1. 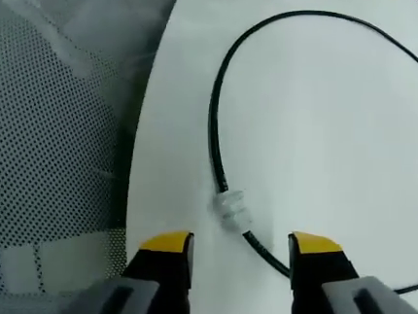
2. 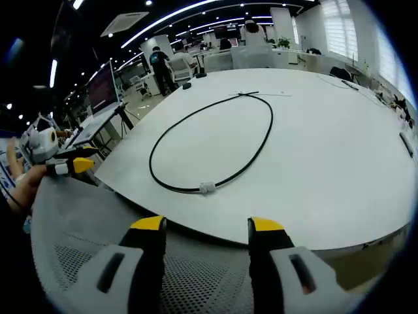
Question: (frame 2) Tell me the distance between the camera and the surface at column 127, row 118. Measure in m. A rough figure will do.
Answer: 0.71 metres

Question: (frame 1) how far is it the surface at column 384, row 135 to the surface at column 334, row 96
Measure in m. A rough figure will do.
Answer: 0.07 metres

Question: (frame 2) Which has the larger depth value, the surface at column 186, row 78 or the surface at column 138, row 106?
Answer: the surface at column 138, row 106

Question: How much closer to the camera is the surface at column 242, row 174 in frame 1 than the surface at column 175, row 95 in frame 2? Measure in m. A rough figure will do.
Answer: 0.62 metres

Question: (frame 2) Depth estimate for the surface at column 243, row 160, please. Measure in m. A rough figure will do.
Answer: 0.31 metres

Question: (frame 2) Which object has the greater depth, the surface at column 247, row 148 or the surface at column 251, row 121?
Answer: the surface at column 251, row 121

